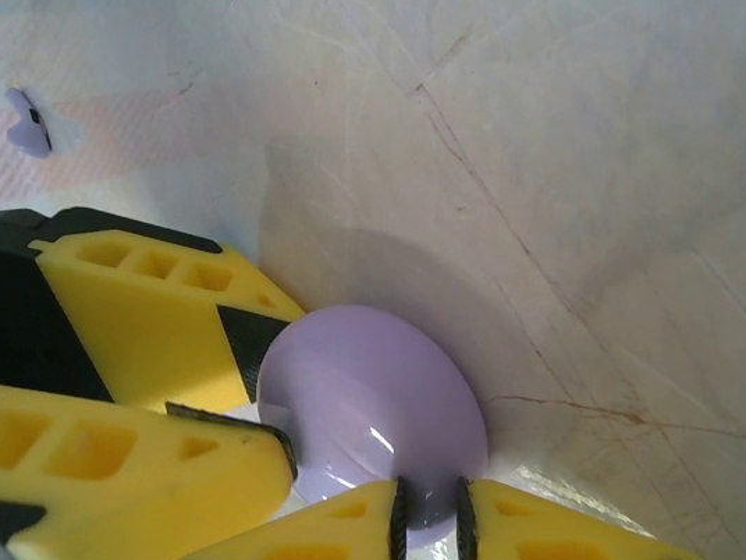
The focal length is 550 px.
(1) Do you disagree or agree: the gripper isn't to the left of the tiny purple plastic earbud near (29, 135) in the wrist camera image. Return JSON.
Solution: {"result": "agree"}
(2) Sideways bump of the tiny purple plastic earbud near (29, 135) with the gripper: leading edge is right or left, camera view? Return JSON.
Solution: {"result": "left"}
